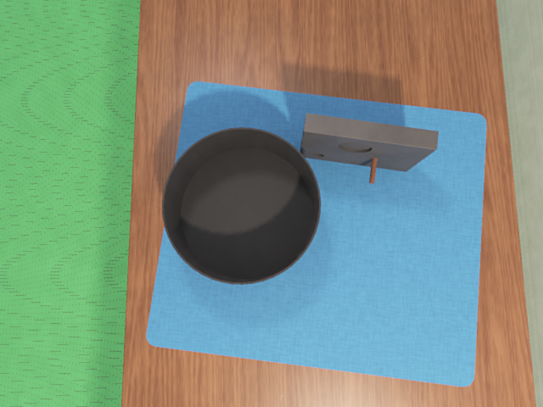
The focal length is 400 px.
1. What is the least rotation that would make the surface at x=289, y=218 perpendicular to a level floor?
90°
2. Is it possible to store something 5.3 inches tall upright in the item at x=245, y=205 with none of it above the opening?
no
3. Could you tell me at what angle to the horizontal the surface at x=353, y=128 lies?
0°
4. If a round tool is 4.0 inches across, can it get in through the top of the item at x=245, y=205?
yes
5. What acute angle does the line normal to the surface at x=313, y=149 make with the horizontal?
1°
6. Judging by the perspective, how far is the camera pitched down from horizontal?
81°
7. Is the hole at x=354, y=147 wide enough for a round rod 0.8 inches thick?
yes
